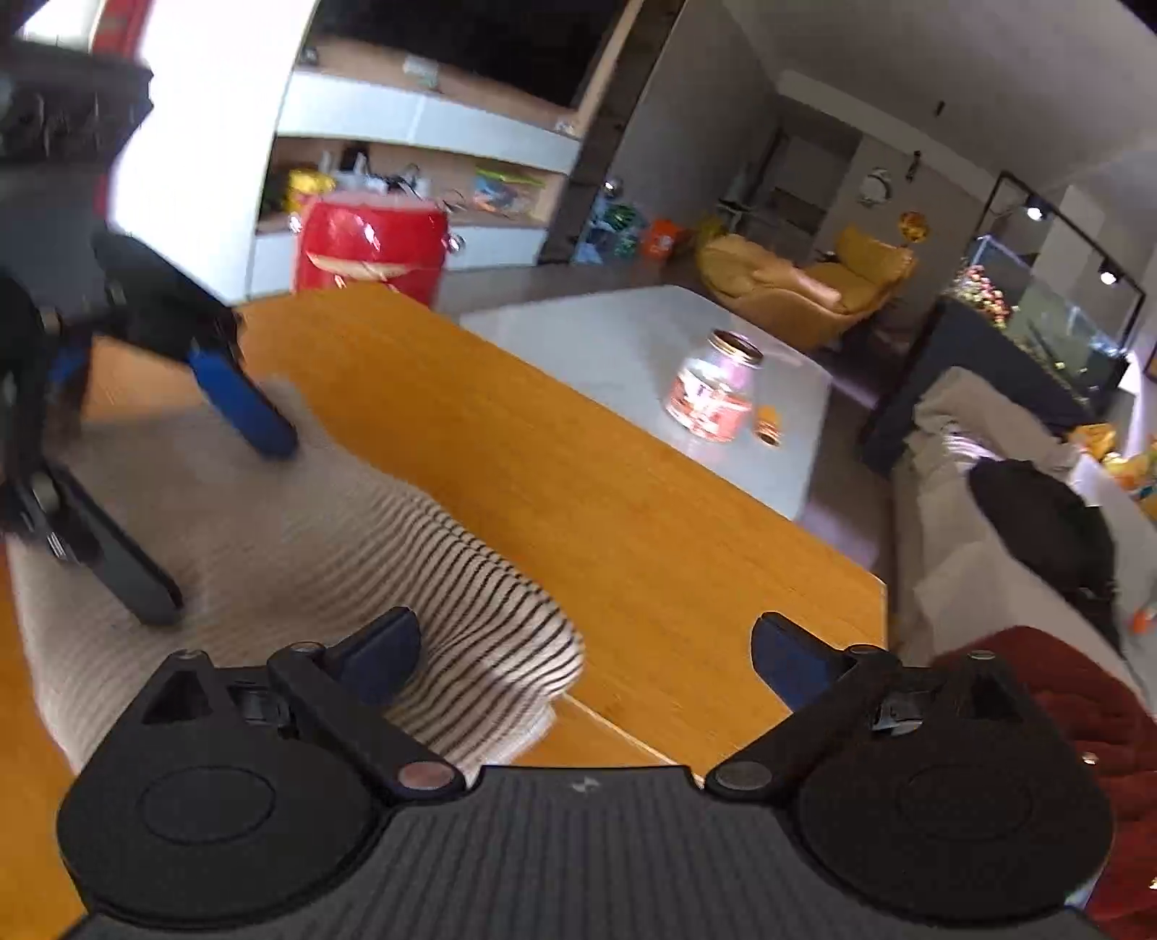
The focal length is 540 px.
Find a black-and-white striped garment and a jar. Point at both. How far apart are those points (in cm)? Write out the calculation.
Black-and-white striped garment: pixel (307, 547), depth ≈ 16.5 cm
Jar: pixel (713, 390), depth ≈ 73.4 cm
Offset across the image ≈ 31.6 cm
Depth offset = 73.4 − 16.5 = 56.9 cm
Straight-line distance = √(offset across the image² + depth offset²) = √(31.6² + 56.9²) = 65.1 cm
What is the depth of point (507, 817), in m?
0.047
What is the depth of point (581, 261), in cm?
316.5
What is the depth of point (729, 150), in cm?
440.8
